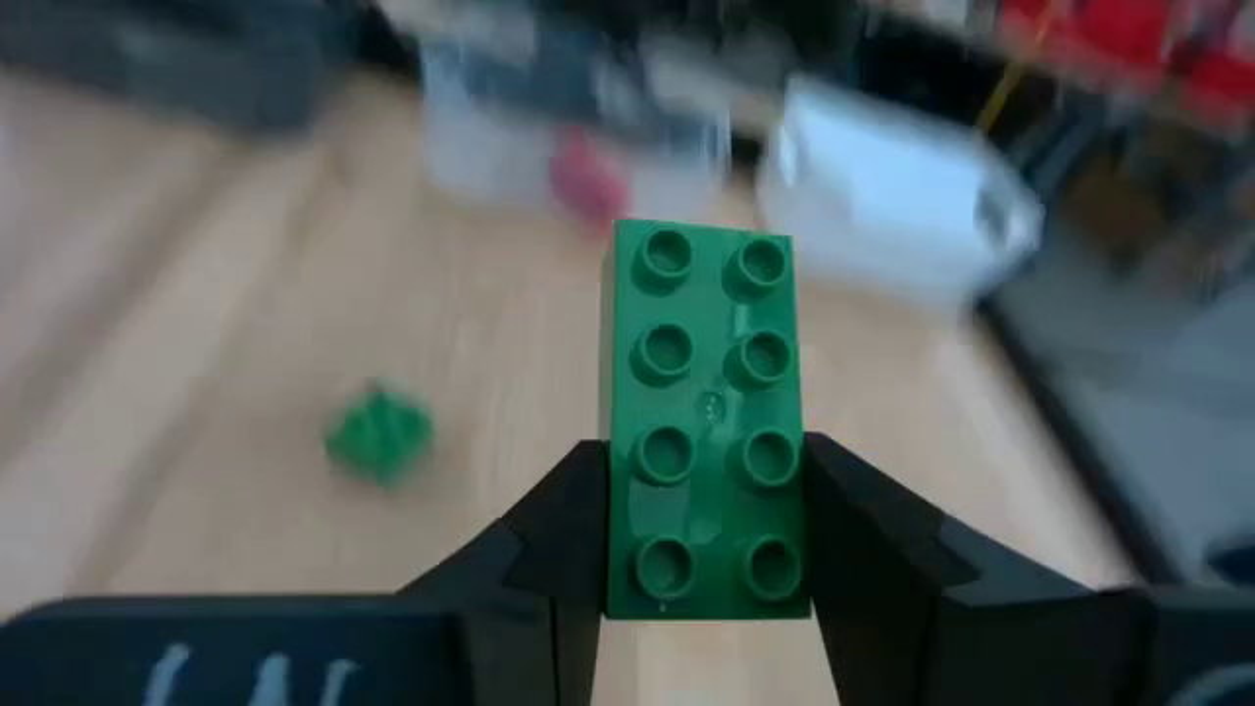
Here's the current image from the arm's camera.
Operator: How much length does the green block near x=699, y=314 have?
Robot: about 2.4 inches
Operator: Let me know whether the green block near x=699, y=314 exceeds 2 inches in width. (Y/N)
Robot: N
